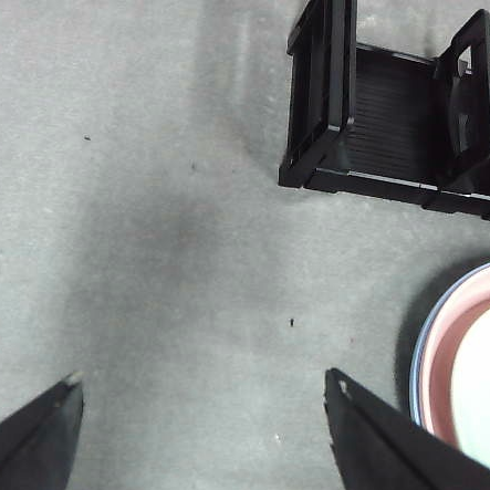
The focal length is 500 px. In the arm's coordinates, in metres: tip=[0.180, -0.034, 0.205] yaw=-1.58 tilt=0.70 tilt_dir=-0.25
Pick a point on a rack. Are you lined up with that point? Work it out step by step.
Rack: at (419, 110)
Where the gripper would land, going straight down: (144, 414)
Error right in the image ≈ 0.199 m
Error up in the image ≈ 0.223 m
Image right, in the arm's axes = (cos(yaw), sin(yaw)) = (cos(-1.58), sin(-1.58)) = (-0.009, -1.000)
Image up, in the arm's axes = (-sin(yaw), cos(yaw)) = (1.000, -0.009)
Move = error right * image right + error up * image up = 0.199 * (-0.009, -1.000) + 0.223 * (1.000, -0.009) = (0.221, -0.201) m
Target = tip + move = (0.180, -0.034) + (0.221, -0.201) = (0.401, -0.235) m
Length of the move = sqrt(0.221^2 + (-0.201)^2) = 0.299 m
Lined up (within 0.02 m)? 0.299 >= 0.02, so no
